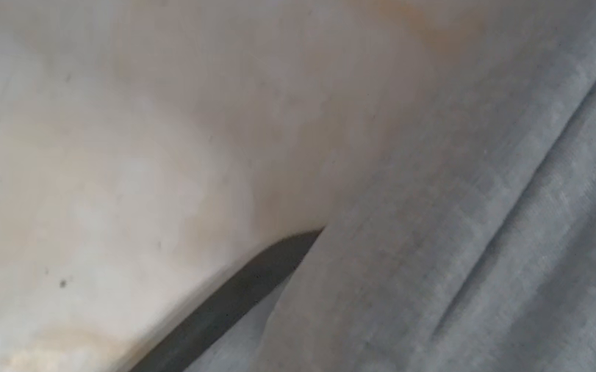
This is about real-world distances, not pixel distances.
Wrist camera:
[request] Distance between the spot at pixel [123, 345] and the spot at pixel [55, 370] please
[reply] roughly 2.2 centimetres
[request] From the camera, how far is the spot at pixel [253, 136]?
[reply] roughly 17.2 centimetres
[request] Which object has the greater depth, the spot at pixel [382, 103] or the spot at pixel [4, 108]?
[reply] the spot at pixel [382, 103]
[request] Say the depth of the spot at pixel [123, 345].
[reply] roughly 17.2 centimetres
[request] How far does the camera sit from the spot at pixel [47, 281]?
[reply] roughly 16.3 centimetres
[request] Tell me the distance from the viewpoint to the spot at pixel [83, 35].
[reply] roughly 15.5 centimetres
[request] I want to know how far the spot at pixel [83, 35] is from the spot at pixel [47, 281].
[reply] roughly 7.1 centimetres
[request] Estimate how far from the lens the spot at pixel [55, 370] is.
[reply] roughly 16.8 centimetres
